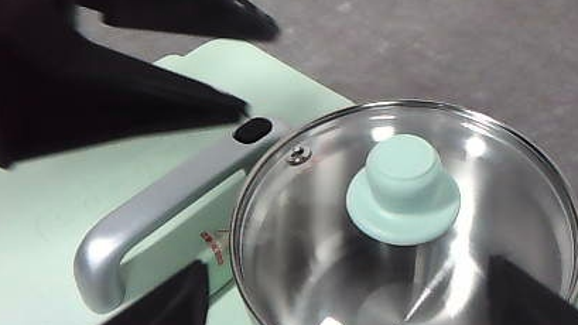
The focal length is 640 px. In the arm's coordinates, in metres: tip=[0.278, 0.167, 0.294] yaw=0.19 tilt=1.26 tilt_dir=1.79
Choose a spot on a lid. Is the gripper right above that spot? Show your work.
Lid: at (373, 216)
Where the gripper would land: below the image
Offset right in the image: about 0.002 m
Offset up in the image: about 0.105 m
Image right, in the arm's axes = (cos(yaw), sin(yaw)) = (cos(0.19), sin(0.19)) = (0.982, 0.189)
Image up, in the arm's axes = (-sin(yaw), cos(yaw)) = (-0.189, 0.982)
Move = offset right * image right + offset up * image up = 0.002 * (0.982, 0.189) + 0.105 * (-0.189, 0.982) = (-0.018, 0.103) m
New position = tip + move = (0.278, 0.167) + (-0.018, 0.103) = (0.260, 0.270) m
Length of the move = sqrt((-0.018)^2 + 0.103^2) = 0.105 m
Lined up (within 0.02 m)? 0.105 >= 0.02, so no
